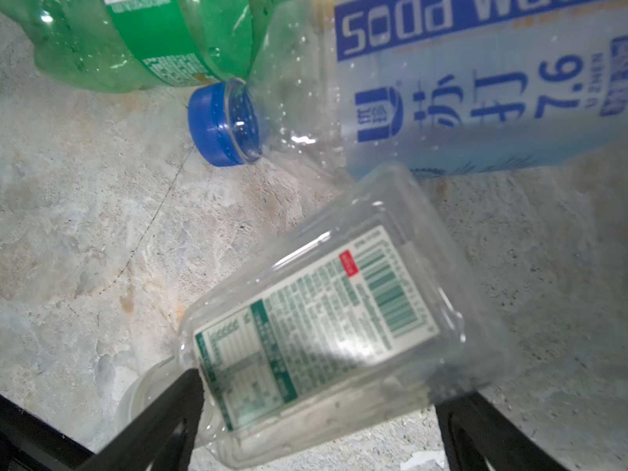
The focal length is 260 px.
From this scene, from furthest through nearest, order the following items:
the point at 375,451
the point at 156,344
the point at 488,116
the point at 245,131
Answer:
the point at 156,344 > the point at 375,451 > the point at 245,131 > the point at 488,116

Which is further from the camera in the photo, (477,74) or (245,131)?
(245,131)

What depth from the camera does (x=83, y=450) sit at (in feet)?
0.590

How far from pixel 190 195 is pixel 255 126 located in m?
0.075

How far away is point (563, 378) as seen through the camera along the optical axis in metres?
0.111

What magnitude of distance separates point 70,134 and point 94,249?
0.076 metres

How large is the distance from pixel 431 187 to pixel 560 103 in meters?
0.061

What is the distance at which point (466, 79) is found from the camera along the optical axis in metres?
0.070

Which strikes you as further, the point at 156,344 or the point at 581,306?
the point at 156,344

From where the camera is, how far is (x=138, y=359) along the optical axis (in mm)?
168

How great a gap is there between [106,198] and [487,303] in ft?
0.740

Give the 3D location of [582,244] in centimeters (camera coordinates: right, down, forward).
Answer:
(11.3, 0.4, 10.9)

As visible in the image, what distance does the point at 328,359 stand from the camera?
6.8cm

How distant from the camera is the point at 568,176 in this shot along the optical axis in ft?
0.362

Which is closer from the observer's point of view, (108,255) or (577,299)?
(577,299)

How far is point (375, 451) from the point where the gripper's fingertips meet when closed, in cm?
6.9

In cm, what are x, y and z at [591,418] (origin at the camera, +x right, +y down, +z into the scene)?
(11.5, 7.1, 10.9)

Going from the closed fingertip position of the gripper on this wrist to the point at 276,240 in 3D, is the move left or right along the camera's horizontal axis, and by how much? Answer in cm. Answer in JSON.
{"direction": "left", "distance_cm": 2.0}

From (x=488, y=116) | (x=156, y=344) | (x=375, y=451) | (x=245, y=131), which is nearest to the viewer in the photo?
(x=488, y=116)

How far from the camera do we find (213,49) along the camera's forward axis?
10.5 centimetres

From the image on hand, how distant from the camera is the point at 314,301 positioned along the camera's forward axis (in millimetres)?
70

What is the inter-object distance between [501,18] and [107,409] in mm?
263

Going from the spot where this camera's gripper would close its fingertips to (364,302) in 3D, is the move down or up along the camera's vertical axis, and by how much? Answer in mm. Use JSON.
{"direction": "up", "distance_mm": 34}

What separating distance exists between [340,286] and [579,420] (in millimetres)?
128

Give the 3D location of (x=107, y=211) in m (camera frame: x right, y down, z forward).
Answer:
(-0.134, -0.015, 0.174)

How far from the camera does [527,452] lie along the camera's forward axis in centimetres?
5.9

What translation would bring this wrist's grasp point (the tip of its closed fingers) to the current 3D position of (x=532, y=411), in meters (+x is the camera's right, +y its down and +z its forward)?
(0.094, 0.022, 0.019)
